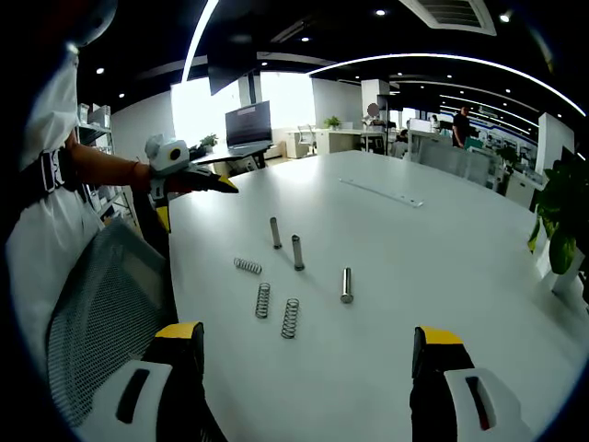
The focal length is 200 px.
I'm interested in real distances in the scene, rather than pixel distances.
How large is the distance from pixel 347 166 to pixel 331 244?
60.6 centimetres

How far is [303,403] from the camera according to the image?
137 mm

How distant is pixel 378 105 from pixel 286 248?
4.317 metres

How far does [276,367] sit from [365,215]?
0.369m

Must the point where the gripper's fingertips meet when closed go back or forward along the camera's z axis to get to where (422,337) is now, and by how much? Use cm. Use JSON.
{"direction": "back", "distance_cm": 4.5}

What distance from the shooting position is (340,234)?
379 millimetres

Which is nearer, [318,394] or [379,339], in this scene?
[318,394]

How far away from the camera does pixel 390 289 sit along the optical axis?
0.252 meters

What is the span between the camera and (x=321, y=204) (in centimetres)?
50.0

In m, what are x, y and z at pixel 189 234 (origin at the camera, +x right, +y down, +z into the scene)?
(-0.283, -0.003, 0.427)

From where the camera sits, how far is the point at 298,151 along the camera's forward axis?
4.372 meters

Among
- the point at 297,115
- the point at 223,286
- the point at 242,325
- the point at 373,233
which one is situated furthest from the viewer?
the point at 297,115

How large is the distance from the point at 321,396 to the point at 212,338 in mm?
148

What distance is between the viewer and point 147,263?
294 millimetres

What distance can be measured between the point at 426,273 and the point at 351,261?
13.0 cm

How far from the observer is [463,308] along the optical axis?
0.640 ft

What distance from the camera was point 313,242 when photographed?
0.362m

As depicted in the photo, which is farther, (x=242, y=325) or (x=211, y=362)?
(x=242, y=325)

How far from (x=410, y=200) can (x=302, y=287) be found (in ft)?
1.405

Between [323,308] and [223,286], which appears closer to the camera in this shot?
[323,308]

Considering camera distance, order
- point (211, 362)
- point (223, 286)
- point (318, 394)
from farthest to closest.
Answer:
1. point (223, 286)
2. point (211, 362)
3. point (318, 394)

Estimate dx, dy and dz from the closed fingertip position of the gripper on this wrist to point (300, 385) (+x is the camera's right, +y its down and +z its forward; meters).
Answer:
(-0.007, 0.090, 0.030)

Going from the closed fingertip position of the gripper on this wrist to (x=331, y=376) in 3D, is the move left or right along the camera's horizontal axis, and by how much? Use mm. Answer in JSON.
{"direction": "right", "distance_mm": 25}

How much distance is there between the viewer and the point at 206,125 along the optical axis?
3317 millimetres

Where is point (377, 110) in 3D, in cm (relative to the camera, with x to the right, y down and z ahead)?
(166.5, -280.3, 348.1)

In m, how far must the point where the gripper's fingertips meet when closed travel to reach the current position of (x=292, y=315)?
0.114

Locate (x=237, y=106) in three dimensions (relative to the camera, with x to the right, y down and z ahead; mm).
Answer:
(-1456, -2881, 3489)
